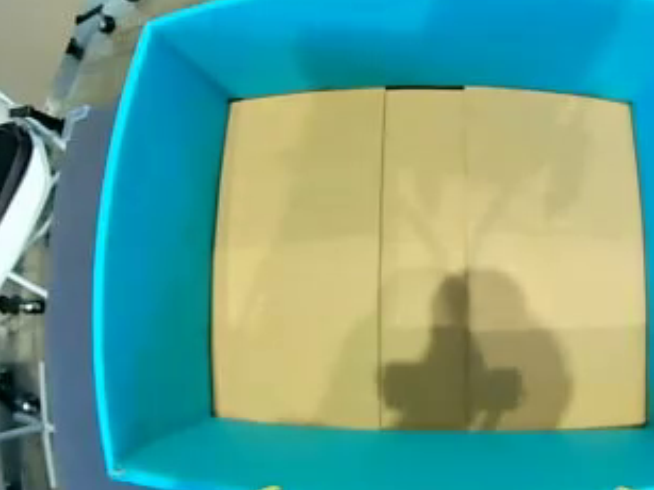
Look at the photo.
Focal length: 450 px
(1) Compared with the surface at 211,9, is the cardboard floor at 435,260 farther from the camera?
Solution: Yes.
(2) Compared with the surface at 207,303, is the surface at 559,135 farther from the camera?
Solution: No.
(3) Next, the distance between the cardboard floor at 435,260 and the surface at 207,303. Round it.
Solution: Approx. 19 cm.
(4) The surface at 559,135 to the surface at 486,410, how far? Round it.
Solution: Approx. 23 cm.
(5) Is distance camera to the surface at 190,401 smaller than 60 cm?
Solution: Yes.
(6) How much distance separates the camera from the surface at 152,192? Round it.
Solution: Approx. 30 cm.
(7) What's the z-distance of the surface at 486,410 from the camera? Round it.
Solution: Approx. 30 cm.
